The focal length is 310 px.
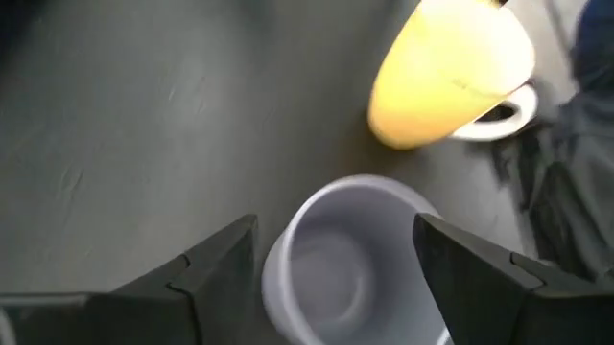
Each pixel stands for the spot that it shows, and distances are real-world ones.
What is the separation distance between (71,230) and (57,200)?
2.2 cm

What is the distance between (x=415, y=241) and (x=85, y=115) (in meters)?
0.229

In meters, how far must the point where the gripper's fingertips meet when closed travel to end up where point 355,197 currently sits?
0.060

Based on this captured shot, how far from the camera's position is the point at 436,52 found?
186mm

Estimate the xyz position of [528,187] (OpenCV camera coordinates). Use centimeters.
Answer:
(21.1, 1.1, 29.6)

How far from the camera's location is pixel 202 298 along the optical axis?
0.205ft

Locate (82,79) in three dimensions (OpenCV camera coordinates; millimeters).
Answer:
(-166, -70, 224)

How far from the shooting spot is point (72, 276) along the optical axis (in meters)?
0.173

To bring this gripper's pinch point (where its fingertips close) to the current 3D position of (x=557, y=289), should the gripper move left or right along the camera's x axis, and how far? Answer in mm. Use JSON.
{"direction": "right", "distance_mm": 36}

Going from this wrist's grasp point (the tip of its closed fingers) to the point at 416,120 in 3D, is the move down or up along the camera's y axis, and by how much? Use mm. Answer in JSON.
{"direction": "up", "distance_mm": 60}

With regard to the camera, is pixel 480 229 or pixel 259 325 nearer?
pixel 259 325

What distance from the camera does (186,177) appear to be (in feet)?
0.706

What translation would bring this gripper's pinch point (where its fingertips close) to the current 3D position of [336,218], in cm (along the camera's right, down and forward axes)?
(0.8, 0.9, 9.6)

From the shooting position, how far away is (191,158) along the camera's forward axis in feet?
0.728

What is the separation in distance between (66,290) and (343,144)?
21.1 cm

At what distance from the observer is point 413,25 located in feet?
0.655

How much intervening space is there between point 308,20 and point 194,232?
0.786ft

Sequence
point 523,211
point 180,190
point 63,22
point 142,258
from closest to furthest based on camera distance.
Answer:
point 142,258, point 180,190, point 63,22, point 523,211

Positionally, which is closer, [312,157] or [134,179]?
[134,179]

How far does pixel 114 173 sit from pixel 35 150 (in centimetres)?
4.9

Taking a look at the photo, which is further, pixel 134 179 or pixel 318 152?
pixel 318 152

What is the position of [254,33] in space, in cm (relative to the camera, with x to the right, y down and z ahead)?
(-5.1, -13.4, 29.1)

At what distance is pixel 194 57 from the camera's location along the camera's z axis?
0.853 feet

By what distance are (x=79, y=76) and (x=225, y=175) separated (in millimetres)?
131

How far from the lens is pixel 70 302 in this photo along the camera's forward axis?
1.36 inches

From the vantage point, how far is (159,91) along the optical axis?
23.7cm

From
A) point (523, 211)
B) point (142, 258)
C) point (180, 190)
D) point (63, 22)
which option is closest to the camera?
point (142, 258)
